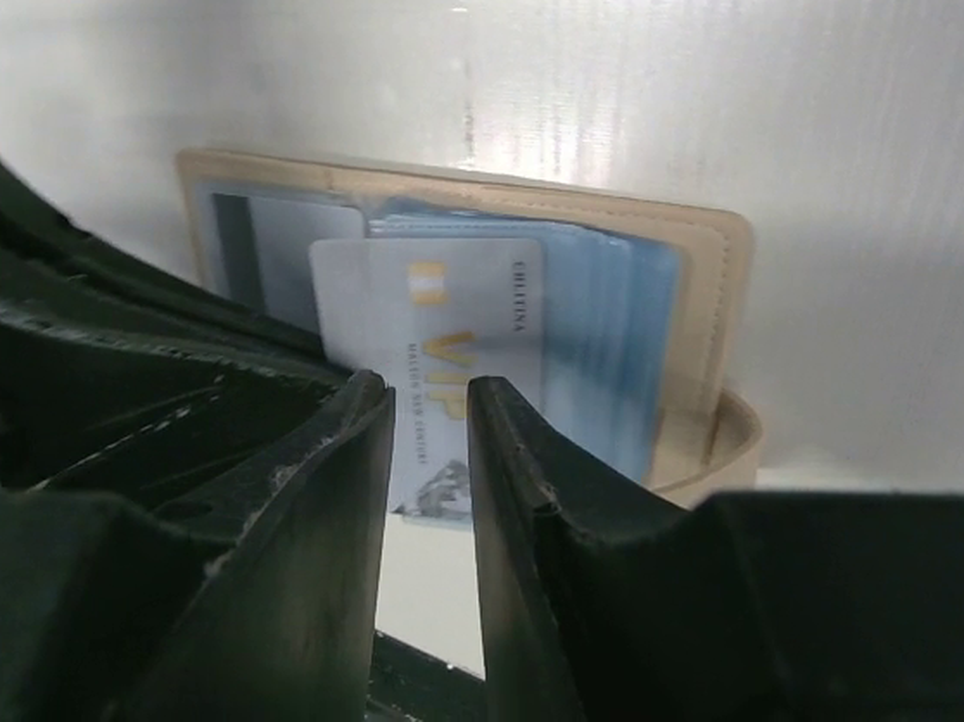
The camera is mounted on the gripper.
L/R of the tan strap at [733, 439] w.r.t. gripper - right
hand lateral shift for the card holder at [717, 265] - 60 millimetres to the right
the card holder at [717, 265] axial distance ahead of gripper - 15 millimetres
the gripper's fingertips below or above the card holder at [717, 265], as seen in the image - below
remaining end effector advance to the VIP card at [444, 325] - 23 millimetres
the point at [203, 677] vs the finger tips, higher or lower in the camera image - lower
